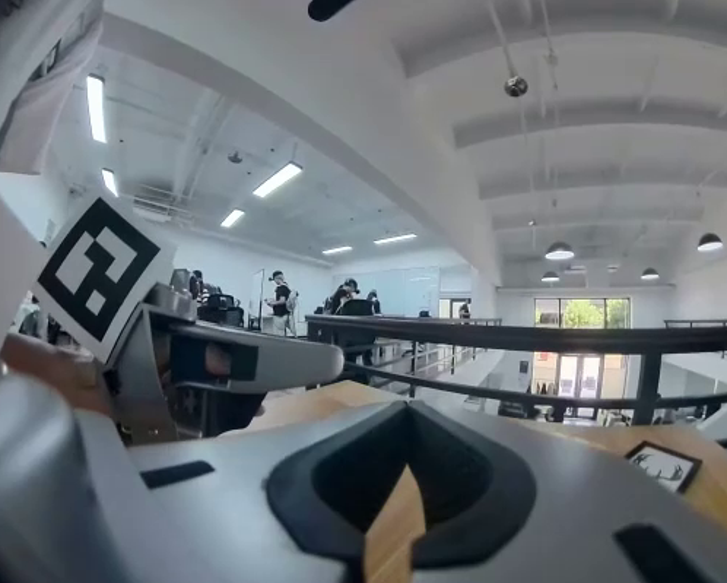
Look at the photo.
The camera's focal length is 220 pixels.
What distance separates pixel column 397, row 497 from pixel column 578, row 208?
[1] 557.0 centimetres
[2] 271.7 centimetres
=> 1
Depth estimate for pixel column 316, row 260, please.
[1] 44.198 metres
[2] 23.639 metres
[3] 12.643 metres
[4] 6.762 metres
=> 4
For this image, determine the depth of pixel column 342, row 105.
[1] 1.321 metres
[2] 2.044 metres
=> 1
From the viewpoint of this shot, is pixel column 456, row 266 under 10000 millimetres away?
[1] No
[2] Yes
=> 2
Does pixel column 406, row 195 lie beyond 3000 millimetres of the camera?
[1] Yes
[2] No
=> 2
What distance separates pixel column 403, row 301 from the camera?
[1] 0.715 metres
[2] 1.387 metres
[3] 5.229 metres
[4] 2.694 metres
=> 3
